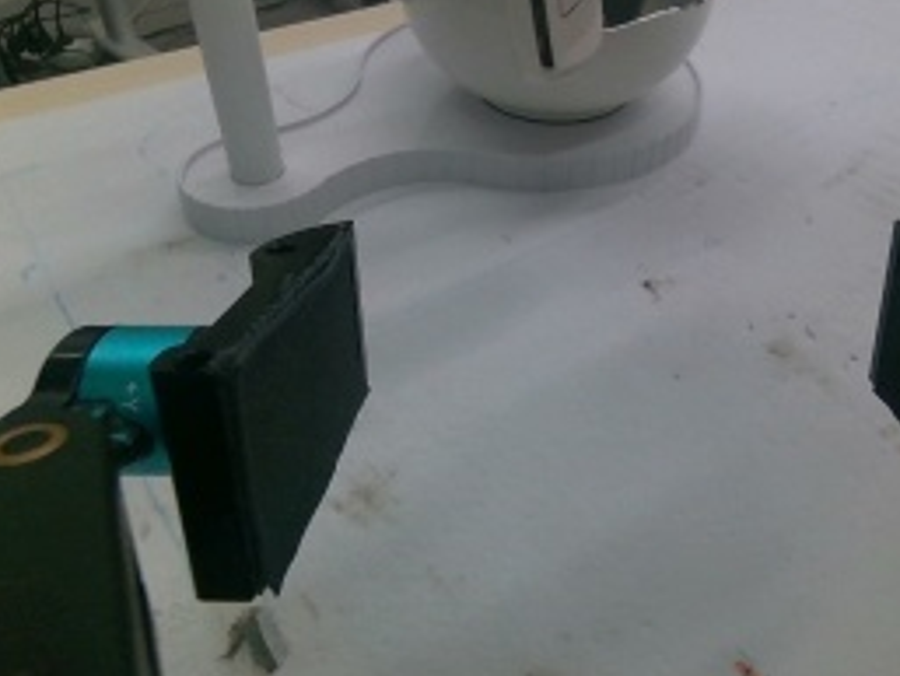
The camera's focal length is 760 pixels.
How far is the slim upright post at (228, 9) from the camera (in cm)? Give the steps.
True span: about 2.0 cm
Edges: (192, 17), (254, 5)
Span in the image = sqrt((254 - 192)^2 + (17 - 5)^2) = 63 px
Depth = focal length * true span / span in the image = 760 * 2.0 / 63 = 24.1 cm
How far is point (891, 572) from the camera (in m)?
0.198
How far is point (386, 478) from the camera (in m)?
0.211
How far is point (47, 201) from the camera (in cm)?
29.5
